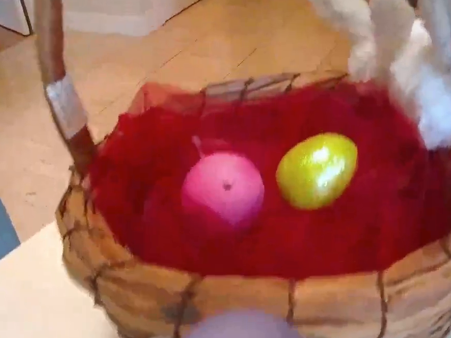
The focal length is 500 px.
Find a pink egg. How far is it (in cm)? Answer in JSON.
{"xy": [223, 186], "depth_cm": 23.2}
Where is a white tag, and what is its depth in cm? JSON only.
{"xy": [71, 118], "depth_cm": 25.9}
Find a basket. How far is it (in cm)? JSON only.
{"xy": [403, 307], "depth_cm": 19.1}
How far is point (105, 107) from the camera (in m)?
2.320
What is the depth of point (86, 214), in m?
0.250
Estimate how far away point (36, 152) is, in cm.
206.2
